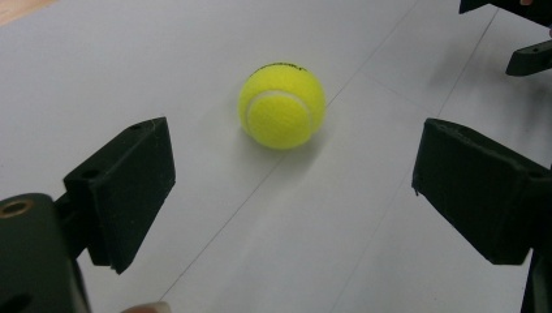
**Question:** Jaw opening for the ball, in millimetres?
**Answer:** 63 mm

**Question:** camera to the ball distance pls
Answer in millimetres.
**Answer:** 192 mm

